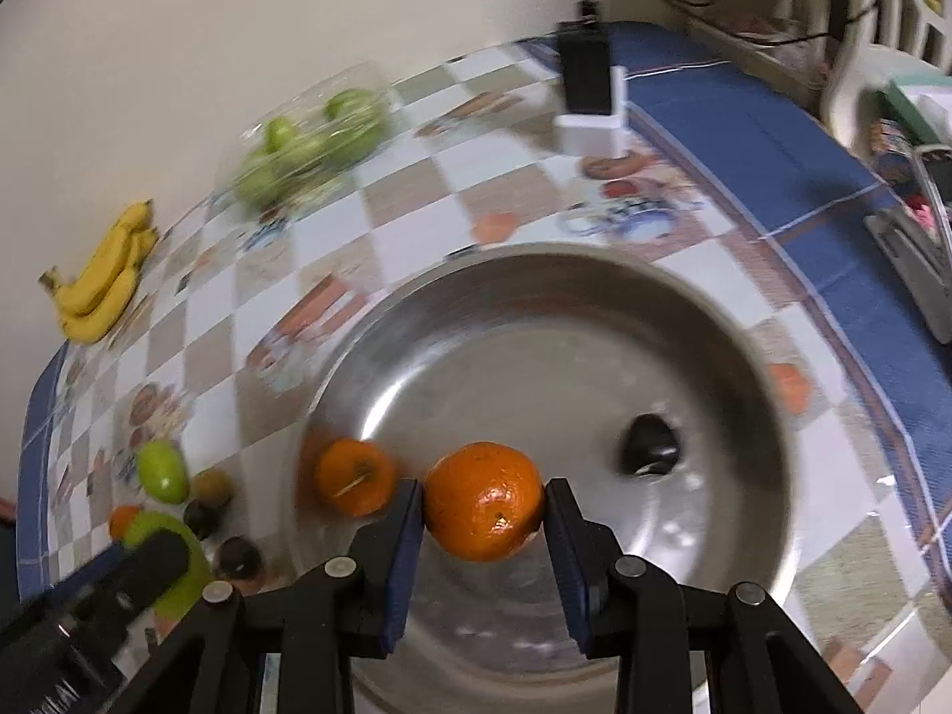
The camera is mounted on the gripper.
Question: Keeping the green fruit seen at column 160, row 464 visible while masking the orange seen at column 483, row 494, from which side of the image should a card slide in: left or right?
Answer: Right

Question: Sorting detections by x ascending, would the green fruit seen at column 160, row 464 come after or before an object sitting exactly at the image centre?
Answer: Before

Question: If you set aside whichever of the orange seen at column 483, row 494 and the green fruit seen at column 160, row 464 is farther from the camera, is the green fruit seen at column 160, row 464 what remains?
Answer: No

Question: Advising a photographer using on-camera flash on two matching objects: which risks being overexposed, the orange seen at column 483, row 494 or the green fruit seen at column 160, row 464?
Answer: The orange

